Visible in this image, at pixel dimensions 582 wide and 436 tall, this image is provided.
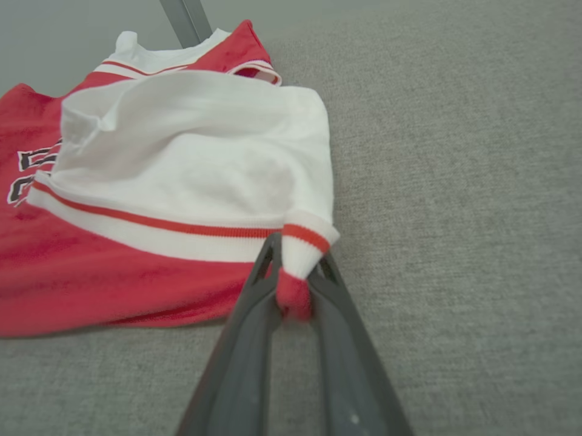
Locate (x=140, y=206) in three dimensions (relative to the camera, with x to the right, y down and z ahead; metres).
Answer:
(-0.063, -0.005, 0.123)

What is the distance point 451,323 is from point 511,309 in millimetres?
19

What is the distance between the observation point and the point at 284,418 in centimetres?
9.0

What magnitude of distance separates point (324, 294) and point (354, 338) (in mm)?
14

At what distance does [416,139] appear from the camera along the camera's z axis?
0.468 feet

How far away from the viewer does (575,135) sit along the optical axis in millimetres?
127

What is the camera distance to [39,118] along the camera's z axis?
239 mm

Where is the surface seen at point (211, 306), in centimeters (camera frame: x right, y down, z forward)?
(-3.0, 3.3, 11.0)

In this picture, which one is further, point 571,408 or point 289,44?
point 289,44

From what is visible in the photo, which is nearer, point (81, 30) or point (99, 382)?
point (99, 382)

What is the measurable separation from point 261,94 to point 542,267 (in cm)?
13.0

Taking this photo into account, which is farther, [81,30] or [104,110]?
[81,30]

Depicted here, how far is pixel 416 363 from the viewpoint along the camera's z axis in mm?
91

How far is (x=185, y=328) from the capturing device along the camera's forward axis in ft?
0.365

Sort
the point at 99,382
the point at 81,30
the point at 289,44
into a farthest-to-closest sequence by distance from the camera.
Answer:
1. the point at 81,30
2. the point at 289,44
3. the point at 99,382

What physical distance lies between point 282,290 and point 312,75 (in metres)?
0.168

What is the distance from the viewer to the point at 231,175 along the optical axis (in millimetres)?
115

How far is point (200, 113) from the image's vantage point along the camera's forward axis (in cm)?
13.1

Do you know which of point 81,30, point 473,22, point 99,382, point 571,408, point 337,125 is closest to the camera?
point 571,408

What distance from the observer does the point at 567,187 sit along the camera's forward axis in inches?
4.47

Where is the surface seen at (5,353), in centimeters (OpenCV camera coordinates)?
(-12.5, 5.9, 12.2)

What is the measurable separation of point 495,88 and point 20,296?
247 mm

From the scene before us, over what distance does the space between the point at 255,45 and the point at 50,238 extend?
0.582ft
